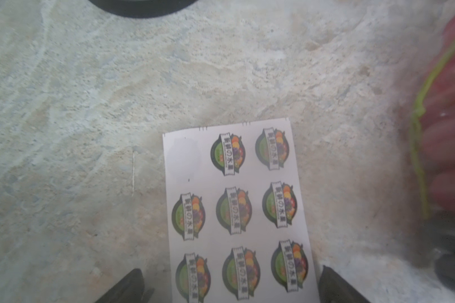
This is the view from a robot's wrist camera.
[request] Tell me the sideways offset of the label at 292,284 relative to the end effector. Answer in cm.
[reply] 2.9 cm right
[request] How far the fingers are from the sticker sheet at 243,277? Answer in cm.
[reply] 0.7 cm
